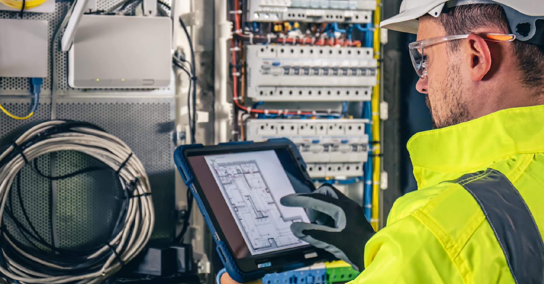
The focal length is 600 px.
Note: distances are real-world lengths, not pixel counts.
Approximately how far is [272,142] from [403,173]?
3.10 ft

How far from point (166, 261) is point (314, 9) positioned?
1146 mm

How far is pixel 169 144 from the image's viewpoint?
2356mm

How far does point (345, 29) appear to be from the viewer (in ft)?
8.38

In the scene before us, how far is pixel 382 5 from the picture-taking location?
8.60ft

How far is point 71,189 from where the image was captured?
221 cm

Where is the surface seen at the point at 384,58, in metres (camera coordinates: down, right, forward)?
(-0.37, 0.50, 2.67)

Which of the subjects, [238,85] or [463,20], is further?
[238,85]

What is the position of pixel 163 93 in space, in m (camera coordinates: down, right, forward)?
(-0.19, -0.43, 2.32)

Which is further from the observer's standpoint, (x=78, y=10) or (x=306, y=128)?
(x=306, y=128)

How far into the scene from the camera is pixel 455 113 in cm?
117

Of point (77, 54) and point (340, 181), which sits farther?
point (340, 181)

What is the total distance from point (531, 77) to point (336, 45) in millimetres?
1455

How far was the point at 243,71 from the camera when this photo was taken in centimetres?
241

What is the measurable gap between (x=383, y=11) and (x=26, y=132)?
1557mm

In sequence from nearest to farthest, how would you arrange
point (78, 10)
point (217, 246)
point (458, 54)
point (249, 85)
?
point (458, 54) < point (217, 246) < point (78, 10) < point (249, 85)

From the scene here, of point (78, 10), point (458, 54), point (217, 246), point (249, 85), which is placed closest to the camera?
point (458, 54)

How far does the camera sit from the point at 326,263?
2.47m

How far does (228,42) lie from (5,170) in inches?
37.5

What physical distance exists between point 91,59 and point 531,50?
1.51 meters

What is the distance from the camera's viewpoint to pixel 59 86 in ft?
7.12

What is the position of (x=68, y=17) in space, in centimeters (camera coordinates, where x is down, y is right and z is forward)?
(-45, -74, 215)

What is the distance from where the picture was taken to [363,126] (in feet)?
8.26
